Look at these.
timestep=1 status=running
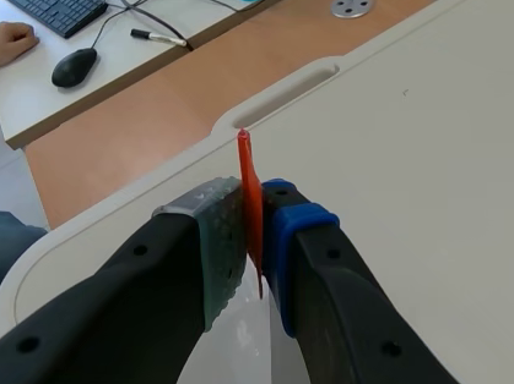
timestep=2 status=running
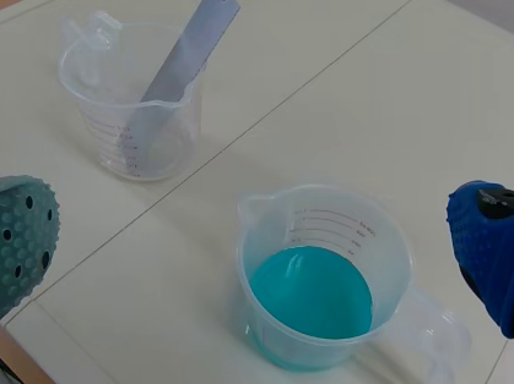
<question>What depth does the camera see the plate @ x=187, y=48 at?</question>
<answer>From the viewpoint of this photo, the plate @ x=187, y=48 is 32.7 cm away.</answer>
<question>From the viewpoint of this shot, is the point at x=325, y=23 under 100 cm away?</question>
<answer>Yes</answer>
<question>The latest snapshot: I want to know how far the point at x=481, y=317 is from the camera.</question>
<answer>The point at x=481, y=317 has a depth from the camera of 32.4 cm.</answer>
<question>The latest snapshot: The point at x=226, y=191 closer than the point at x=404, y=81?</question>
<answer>Yes</answer>
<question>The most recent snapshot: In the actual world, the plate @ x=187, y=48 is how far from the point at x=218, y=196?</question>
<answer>The estimated distance from the point at x=218, y=196 to the plate @ x=187, y=48 is 11.1 cm.</answer>
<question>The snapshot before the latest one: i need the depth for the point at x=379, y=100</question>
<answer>From where the picture was taken, the point at x=379, y=100 is about 36.8 cm away.</answer>
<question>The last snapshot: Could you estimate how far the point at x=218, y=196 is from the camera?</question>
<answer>The point at x=218, y=196 has a depth from the camera of 37.1 cm.</answer>
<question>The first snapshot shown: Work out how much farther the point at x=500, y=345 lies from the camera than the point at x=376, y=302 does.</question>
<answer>The distance from the camera to the point at x=500, y=345 exceeds that to the point at x=376, y=302 by 16.7 cm.</answer>
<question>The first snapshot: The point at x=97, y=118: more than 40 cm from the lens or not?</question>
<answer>Yes</answer>
